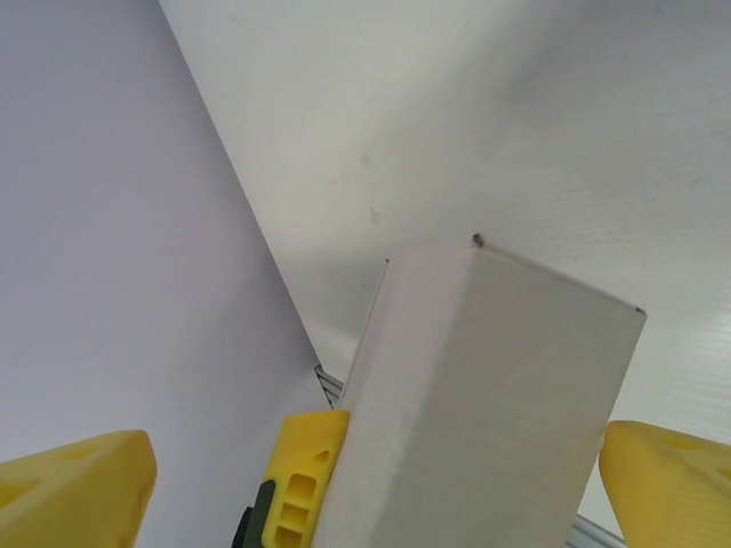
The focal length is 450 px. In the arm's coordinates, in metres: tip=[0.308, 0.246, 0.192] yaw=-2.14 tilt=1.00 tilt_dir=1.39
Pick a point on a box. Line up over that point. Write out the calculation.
Box: pixel (492, 400)
Going straight down, the gripper lands: right of the picture
Offset right in the picture ≈ 0.011 m, ignoring height (the point only appears left of the landing spot because of the viewpoint)
Offset up in the picture ≈ 0.014 m
Picture right, in the arm's axes = (cos(yaw), sin(yaw)) = (cos(-2.14), sin(-2.14)) = (-0.539, -0.842)
Picture up, in the arm's axes = (-sin(yaw), cos(yaw)) = (0.842, -0.539)
Move = offset right * picture right + offset up * picture up = 0.011 * (-0.539, -0.842) + 0.014 * (0.842, -0.539) = (0.006, -0.017) m
New position = tip + move = (0.308, 0.246) + (0.006, -0.017) = (0.314, 0.229) m
Length of the move = sqrt(0.006^2 + (-0.017)^2) = 0.018 m
Lined up before moving (within 0.02 m)? 0.018 < 0.02, so yes
